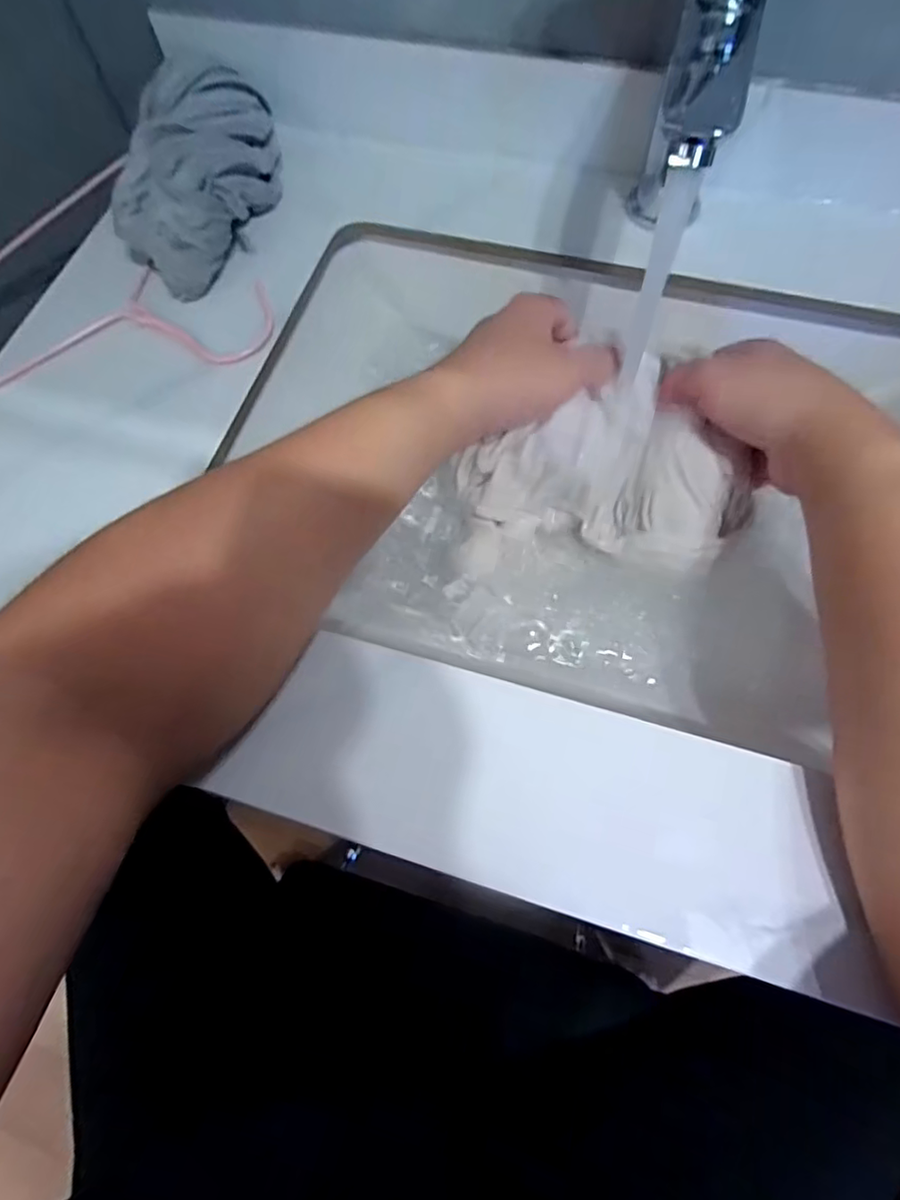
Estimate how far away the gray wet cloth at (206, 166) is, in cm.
40.3
